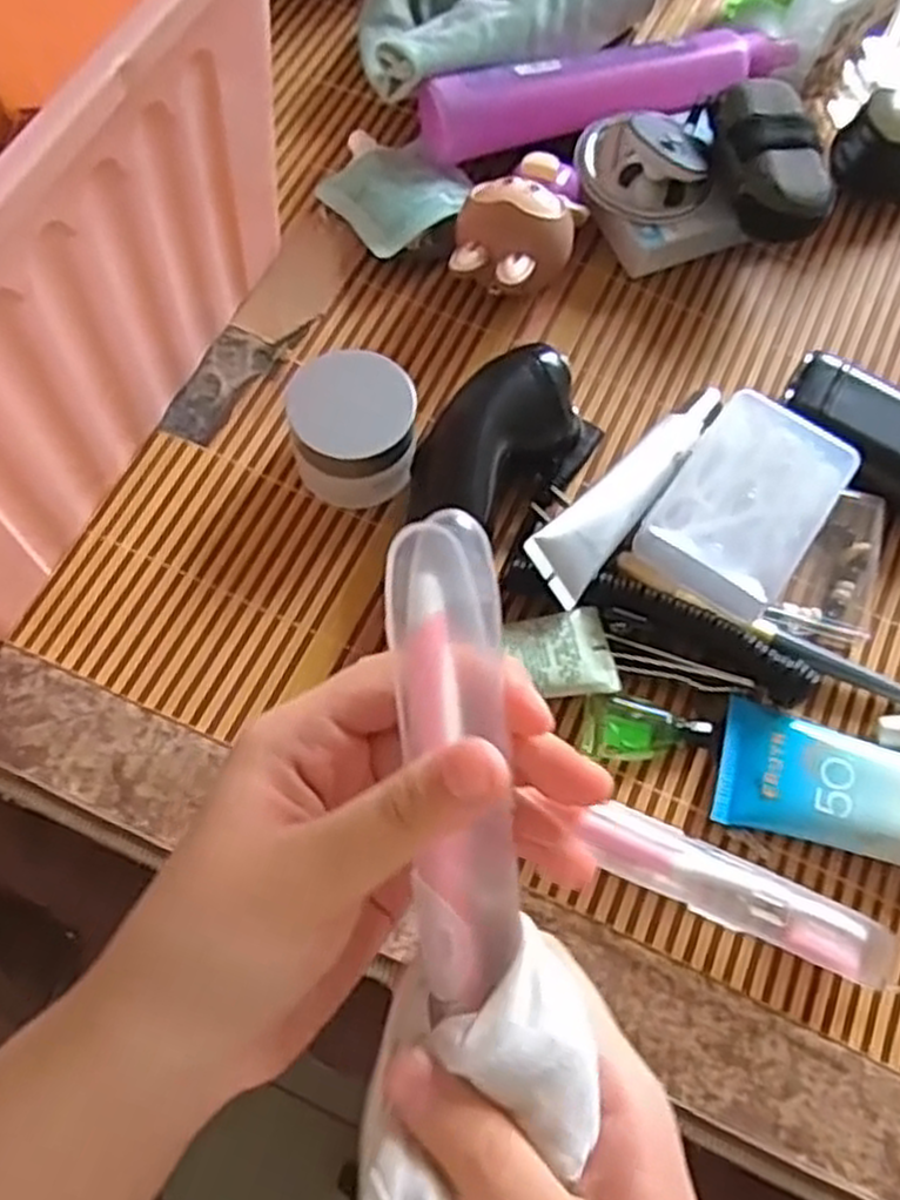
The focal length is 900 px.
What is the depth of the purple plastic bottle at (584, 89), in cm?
46.3
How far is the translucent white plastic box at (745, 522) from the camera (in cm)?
37.4
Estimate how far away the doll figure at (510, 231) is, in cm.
43.2
